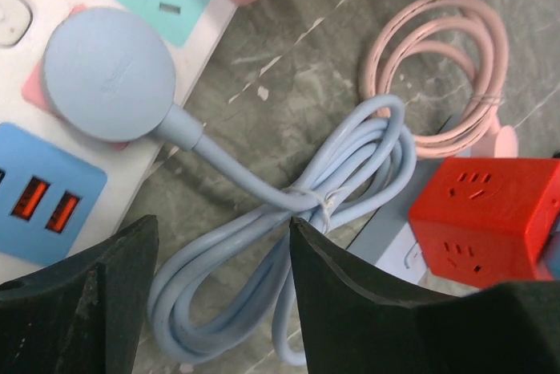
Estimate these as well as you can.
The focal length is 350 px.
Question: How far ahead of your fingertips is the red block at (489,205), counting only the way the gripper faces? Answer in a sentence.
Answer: The approach depth from the fingertips to the red block at (489,205) is about 1.0 inches.

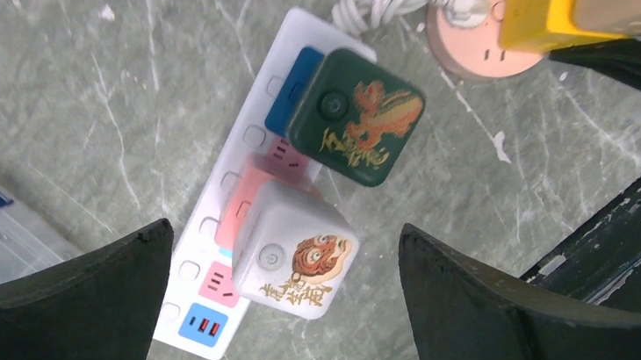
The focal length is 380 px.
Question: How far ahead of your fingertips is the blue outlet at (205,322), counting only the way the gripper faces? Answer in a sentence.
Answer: The approach depth from the fingertips to the blue outlet at (205,322) is about 1.4 inches.

